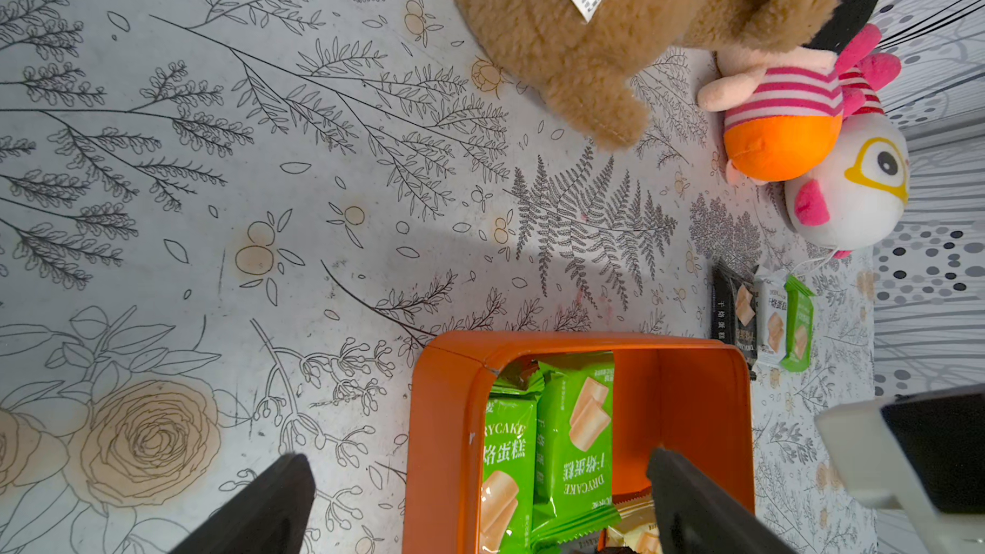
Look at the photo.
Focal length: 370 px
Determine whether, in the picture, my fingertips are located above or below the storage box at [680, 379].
In the picture, the fingertips are below the storage box at [680, 379].
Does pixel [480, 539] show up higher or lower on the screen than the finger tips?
In the camera image, pixel [480, 539] appears lower than the finger tips.
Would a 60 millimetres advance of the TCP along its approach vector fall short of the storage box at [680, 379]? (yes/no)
Yes.
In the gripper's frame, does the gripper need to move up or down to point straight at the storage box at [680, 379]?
Move down.
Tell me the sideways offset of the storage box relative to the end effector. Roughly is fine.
Something like 140 millimetres right.
